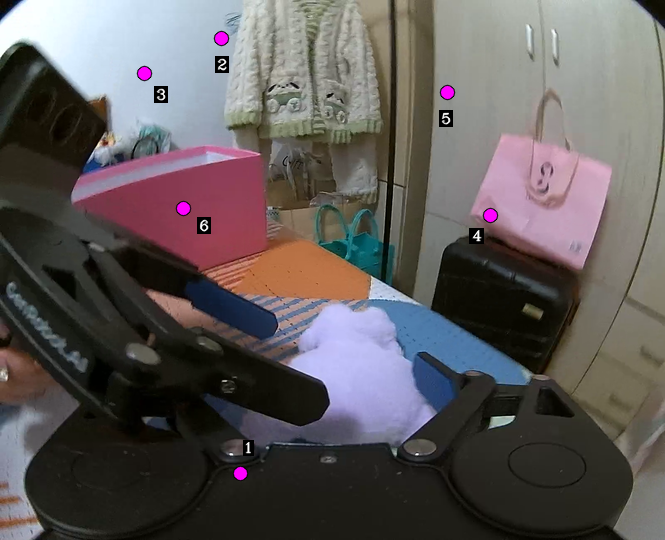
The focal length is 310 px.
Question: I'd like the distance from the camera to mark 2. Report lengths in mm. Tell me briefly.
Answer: Estimated at 1109 millimeters.

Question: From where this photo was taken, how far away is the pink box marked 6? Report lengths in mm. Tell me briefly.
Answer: 266 millimeters.

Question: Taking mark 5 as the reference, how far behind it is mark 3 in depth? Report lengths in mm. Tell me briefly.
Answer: 266 millimeters farther.

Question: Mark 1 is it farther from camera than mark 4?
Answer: Nope

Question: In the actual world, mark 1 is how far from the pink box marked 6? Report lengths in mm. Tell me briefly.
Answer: About 272 millimeters, straight-line.

